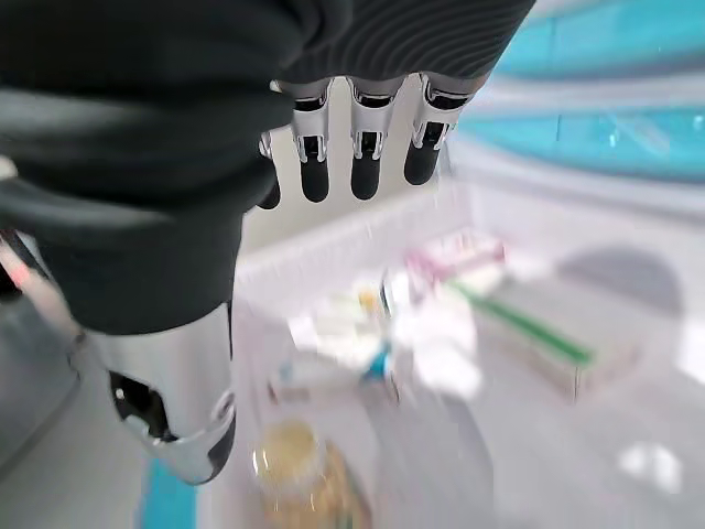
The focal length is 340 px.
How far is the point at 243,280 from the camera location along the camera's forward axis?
0.409 m

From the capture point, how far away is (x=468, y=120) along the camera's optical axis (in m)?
0.460

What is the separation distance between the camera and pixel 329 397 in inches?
11.37

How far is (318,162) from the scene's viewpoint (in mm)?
151

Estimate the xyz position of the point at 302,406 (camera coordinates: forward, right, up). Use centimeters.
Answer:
(28.9, -3.8, -11.7)

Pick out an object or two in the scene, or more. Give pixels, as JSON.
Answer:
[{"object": "packs", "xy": [435, 332]}, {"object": "bottle", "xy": [295, 468]}]

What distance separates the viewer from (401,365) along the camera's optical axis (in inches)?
11.83

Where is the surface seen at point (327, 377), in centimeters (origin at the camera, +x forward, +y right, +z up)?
(30.4, -1.7, -9.8)

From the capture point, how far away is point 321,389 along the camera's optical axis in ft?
0.972

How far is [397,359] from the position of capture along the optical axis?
12.03 inches

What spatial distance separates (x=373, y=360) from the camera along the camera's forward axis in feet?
1.007
